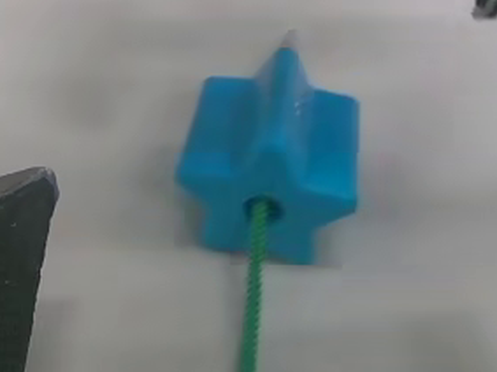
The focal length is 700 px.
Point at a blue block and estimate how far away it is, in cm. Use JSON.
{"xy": [271, 137], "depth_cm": 11.8}
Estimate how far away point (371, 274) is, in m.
0.134
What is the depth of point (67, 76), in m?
0.171
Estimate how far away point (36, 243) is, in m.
0.094
